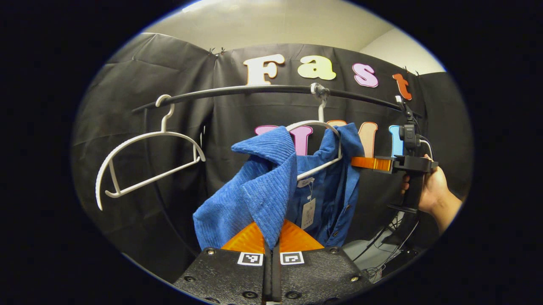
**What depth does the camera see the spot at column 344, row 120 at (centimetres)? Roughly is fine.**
63 centimetres

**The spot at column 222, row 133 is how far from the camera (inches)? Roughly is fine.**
30 inches

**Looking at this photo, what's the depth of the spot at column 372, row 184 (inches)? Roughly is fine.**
23 inches

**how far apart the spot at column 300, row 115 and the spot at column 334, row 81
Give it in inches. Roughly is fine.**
13 inches

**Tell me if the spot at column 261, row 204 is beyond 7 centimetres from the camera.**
Yes

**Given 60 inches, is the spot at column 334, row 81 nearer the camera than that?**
Yes

